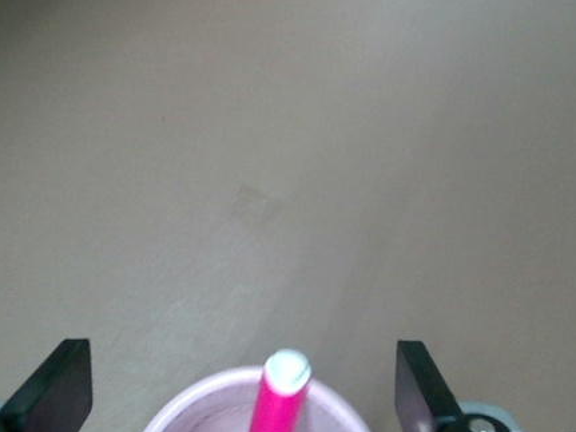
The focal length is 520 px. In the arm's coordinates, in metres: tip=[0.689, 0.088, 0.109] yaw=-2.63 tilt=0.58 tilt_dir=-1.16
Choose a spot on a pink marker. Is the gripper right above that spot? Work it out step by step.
Pink marker: pixel (277, 421)
Spot straight below the gripper: (245, 359)
Gap right in the picture ≈ 0.010 m
Gap up in the picture ≈ -0.021 m
Picture right, in the arm's axes = (cos(yaw), sin(yaw)) = (cos(-2.63), sin(-2.63)) = (-0.872, -0.490)
Picture up, in the arm's axes = (-sin(yaw), cos(yaw)) = (0.490, -0.872)
Move = gap right × picture right + gap up × picture up = 0.010 × (-0.872, -0.490) + (-0.021) × (0.490, -0.872) = (-0.019, 0.013) m
Goal = tip + move = (0.689, 0.088) + (-0.019, 0.013) = (0.670, 0.101) m
Length of the move = √((-0.019)² + 0.013²) = 0.023 m
Lined up (within 0.02 m)? 0.023 ≥ 0.02, so no
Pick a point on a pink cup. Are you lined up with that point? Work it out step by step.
Pink cup: pixel (189, 428)
Spot straight below the gripper: (245, 359)
Gap right in the picture ≈ -0.022 m
Gap up in the picture ≈ -0.022 m
Picture right, in the arm's axes = (cos(yaw), sin(yaw)) = (cos(-2.63), sin(-2.63)) = (-0.872, -0.490)
Picture up, in the arm's axes = (-sin(yaw), cos(yaw)) = (0.490, -0.872)
Move = gap right × picture right + gap up × picture up = -0.022 × (-0.872, -0.490) + (-0.022) × (0.490, -0.872) = (0.008, 0.030) m
Goal = tip + move = (0.689, 0.088) + (0.008, 0.030) = (0.697, 0.118) m
Length of the move = √(0.008² + 0.030²) = 0.031 m
Lined up (within 0.02 m)? 0.031 ≥ 0.02, so no
